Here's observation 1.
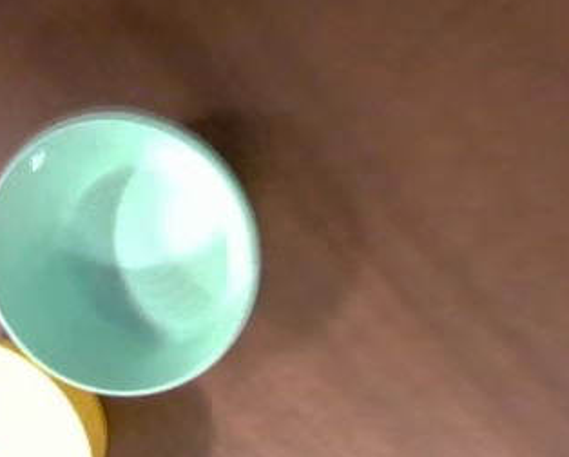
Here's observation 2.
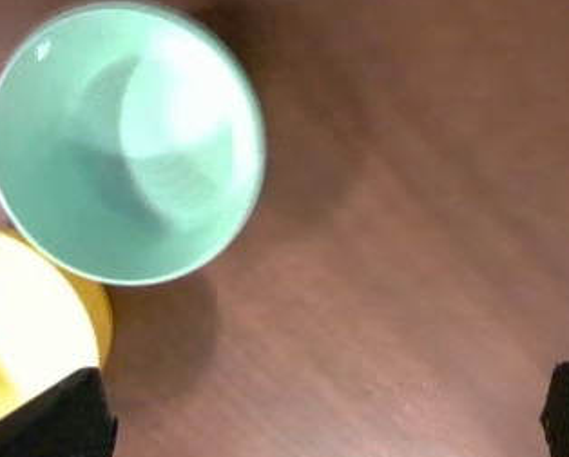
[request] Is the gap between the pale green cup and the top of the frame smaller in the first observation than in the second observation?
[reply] no
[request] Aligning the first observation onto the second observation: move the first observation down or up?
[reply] up
